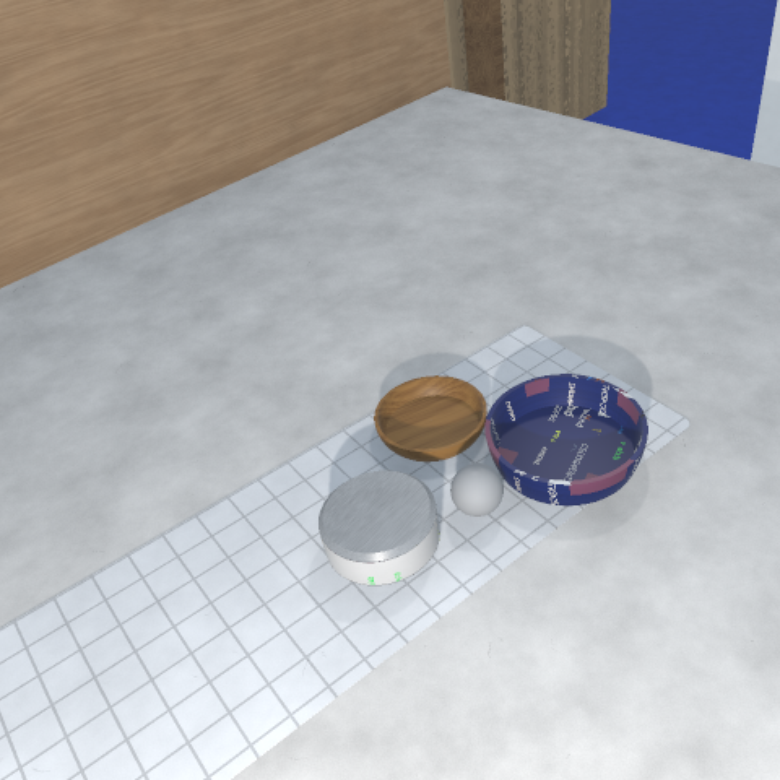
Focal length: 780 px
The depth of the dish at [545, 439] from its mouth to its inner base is 27 millimeters.
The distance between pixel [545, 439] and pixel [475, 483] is 101 millimeters.
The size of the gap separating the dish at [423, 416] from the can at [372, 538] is 35 millimeters.
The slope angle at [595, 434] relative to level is 0 degrees.
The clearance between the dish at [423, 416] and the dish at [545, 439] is 6 millimeters.
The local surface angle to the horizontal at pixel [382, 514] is 0 degrees.
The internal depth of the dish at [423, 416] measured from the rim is 16 millimeters.
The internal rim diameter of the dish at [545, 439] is 120 millimeters.
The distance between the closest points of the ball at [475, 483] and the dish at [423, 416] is 33 millimeters.
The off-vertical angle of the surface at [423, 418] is 90 degrees.
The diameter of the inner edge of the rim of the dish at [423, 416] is 90 millimeters.
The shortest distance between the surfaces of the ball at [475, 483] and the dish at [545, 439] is 7 millimeters.
